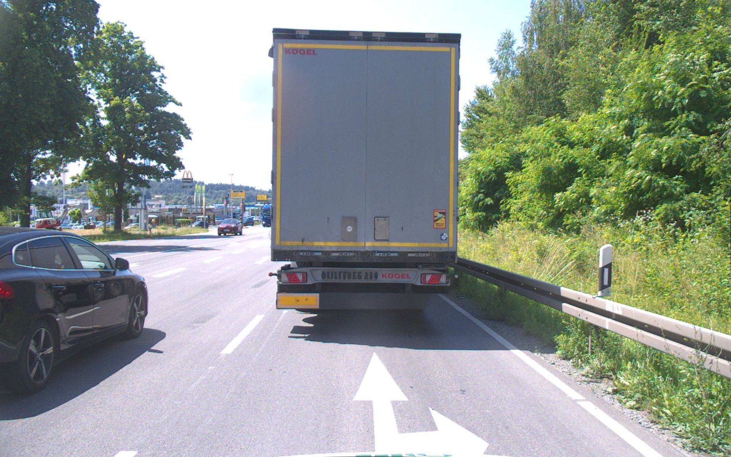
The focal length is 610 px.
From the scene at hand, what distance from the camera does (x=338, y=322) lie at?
31.5 ft

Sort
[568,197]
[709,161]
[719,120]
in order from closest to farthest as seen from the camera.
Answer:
[709,161]
[719,120]
[568,197]

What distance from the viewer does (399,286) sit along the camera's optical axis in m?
9.16

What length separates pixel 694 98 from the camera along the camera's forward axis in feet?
46.4

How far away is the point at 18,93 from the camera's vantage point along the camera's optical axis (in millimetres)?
29841

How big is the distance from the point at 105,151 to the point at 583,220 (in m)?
46.2

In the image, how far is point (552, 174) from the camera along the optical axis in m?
20.9

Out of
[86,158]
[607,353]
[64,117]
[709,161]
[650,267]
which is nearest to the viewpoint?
[607,353]

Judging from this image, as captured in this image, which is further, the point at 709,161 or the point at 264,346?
the point at 709,161

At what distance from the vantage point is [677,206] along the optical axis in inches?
538

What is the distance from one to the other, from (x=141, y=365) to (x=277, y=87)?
3.79 metres

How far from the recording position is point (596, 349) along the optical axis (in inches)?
278

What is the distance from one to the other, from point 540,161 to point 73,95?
24869mm

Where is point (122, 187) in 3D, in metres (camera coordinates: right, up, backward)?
(-22.58, 3.17, -55.61)

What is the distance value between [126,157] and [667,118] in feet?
157

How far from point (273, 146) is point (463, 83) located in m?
2.70

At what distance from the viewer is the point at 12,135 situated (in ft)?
97.2

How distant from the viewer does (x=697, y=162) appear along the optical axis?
44.0 feet

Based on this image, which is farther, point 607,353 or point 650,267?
point 650,267

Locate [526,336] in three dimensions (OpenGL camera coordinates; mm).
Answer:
(2223, -1527, -8828)

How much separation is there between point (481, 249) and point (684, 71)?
11270mm

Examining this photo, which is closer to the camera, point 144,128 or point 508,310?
point 508,310

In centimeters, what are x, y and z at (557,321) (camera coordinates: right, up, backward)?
(258, -128, -855)
